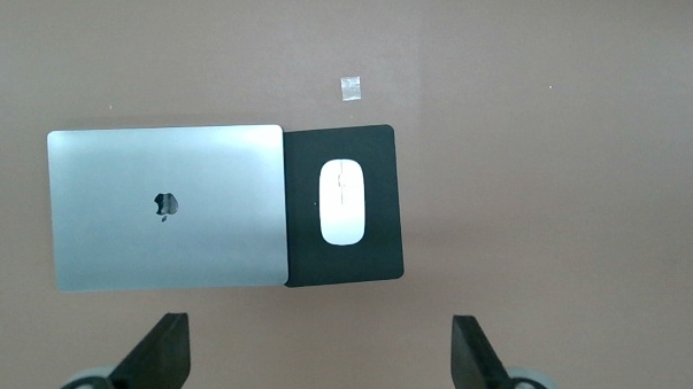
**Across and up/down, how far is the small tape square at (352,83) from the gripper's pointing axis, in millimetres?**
right by 13, then up by 122

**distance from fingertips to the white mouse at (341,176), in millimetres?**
422

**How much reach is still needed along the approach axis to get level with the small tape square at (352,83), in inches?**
17.0

